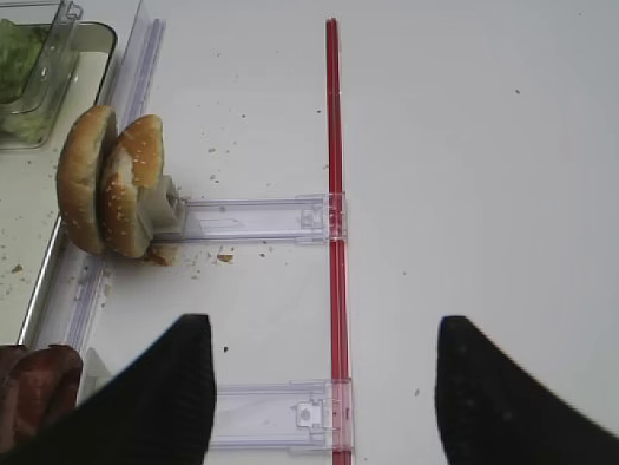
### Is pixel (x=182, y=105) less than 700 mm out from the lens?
Yes.

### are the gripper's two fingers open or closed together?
open, spread apart

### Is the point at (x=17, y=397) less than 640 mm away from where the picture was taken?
Yes.

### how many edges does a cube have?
twelve

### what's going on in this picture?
a gripper's dark, blurry fingers reach over a white surface with clear plastic dividers and a red strip, with bread buns, something green and something reddish-brown along the left side.

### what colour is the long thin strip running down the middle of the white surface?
red

